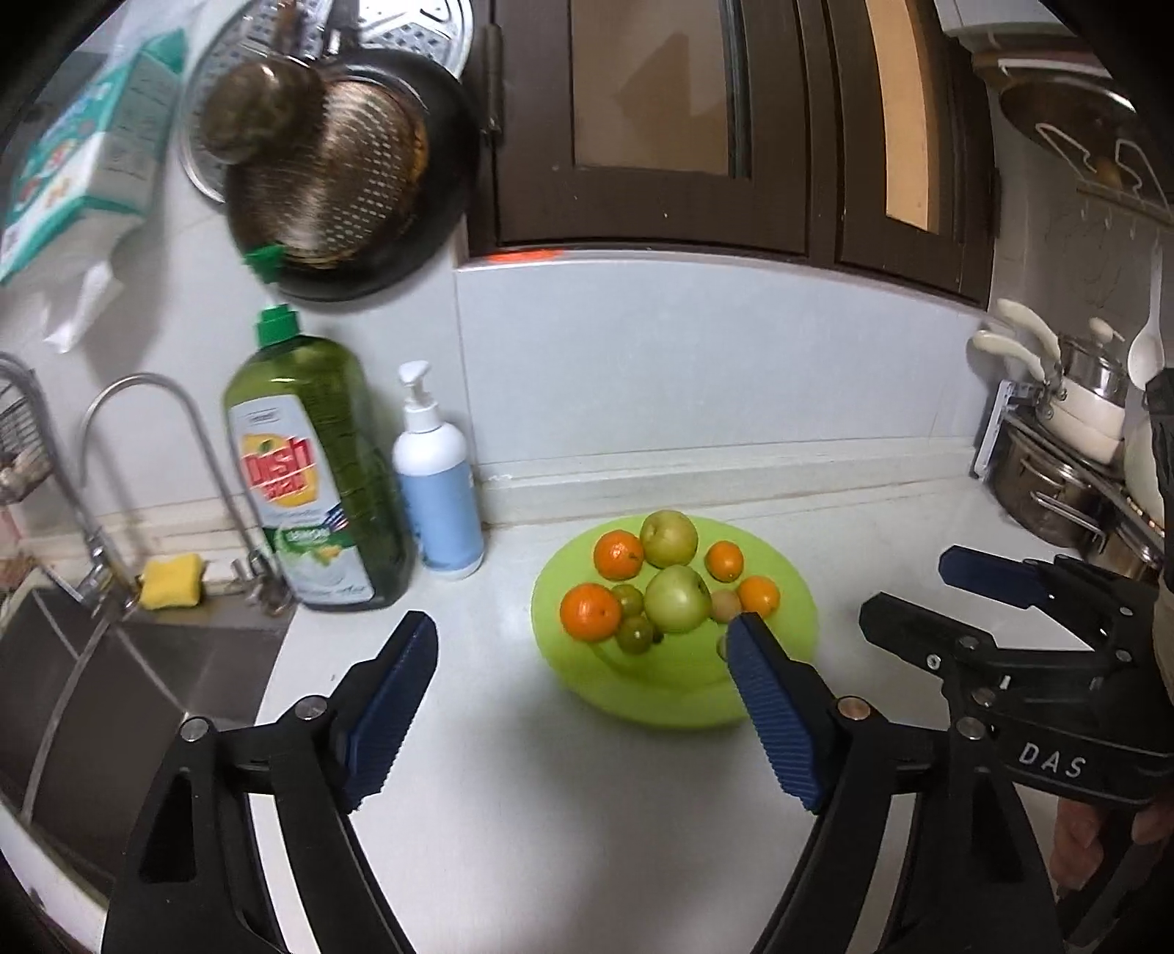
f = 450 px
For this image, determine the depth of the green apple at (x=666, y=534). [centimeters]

about 36 centimeters

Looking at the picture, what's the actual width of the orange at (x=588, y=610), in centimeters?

about 4 centimeters

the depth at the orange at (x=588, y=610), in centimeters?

about 30 centimeters

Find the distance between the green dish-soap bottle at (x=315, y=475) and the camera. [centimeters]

about 27 centimeters

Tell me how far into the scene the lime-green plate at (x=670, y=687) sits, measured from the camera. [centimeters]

about 28 centimeters

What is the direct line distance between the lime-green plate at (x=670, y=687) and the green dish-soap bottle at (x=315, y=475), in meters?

about 0.28 meters

